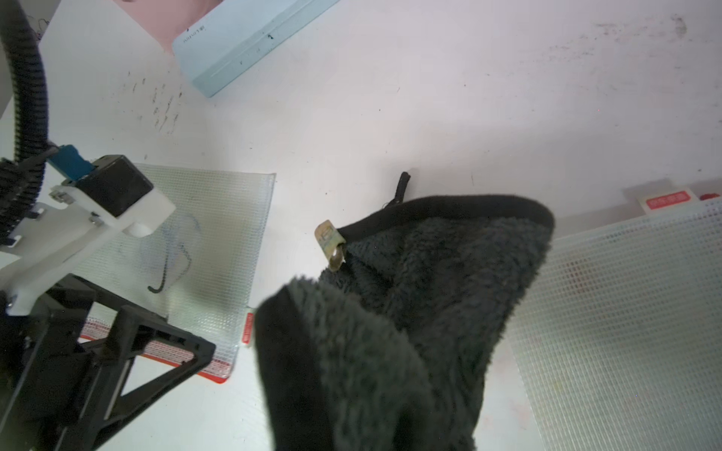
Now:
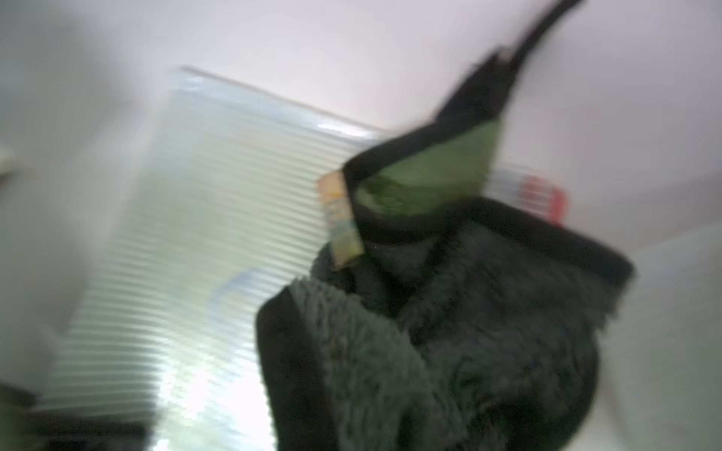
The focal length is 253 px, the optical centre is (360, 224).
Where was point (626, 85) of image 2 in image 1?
[506, 175]
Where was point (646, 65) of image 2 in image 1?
[516, 165]
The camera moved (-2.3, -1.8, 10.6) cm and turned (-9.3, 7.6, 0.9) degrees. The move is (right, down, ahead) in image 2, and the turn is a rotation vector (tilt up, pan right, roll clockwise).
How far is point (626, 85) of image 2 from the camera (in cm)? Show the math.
Match in image 1: (506, 175)
Lens distortion: small, but non-square pixels can throw off triangulation
Estimated depth ≈ 10.8 cm
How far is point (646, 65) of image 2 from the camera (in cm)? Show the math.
Match in image 1: (516, 165)
Lens distortion: small, but non-square pixels can throw off triangulation
Estimated depth ≈ 10.8 cm
